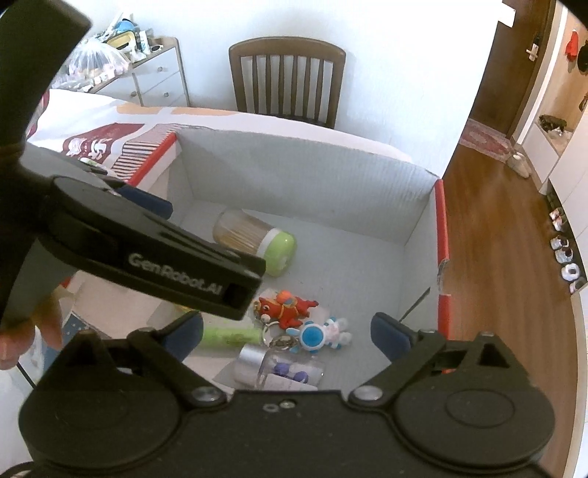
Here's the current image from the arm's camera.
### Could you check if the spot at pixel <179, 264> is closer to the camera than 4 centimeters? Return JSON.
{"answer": false}

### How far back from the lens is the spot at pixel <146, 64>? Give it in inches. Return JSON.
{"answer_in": 31.6}

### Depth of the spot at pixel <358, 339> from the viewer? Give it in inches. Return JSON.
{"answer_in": 9.5}

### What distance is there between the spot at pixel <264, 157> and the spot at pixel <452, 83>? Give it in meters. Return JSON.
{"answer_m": 0.966}

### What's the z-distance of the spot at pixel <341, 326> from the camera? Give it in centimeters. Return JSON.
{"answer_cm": 23.8}

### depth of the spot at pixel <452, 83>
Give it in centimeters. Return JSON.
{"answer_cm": 74.6}

